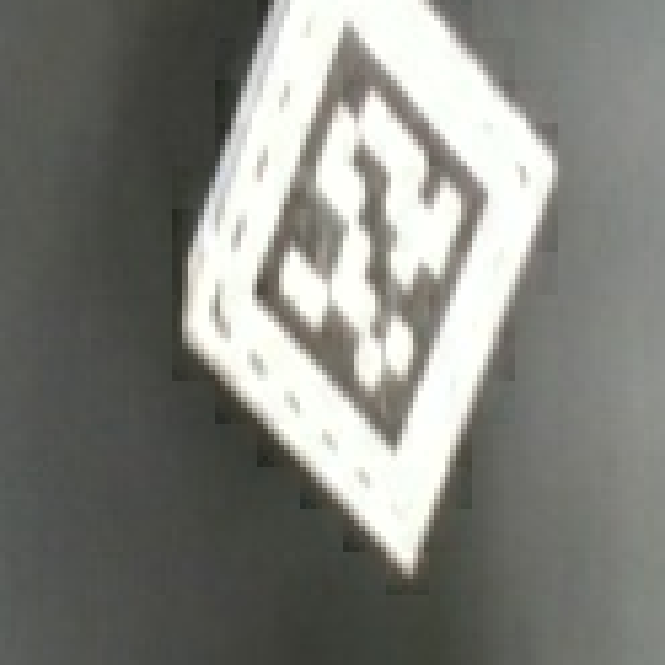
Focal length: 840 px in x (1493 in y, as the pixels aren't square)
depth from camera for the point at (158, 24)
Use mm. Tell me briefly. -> About 118 mm.
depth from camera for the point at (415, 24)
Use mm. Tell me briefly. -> About 93 mm.
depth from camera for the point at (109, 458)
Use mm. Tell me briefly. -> About 122 mm.
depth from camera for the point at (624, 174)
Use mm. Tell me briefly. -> About 130 mm.
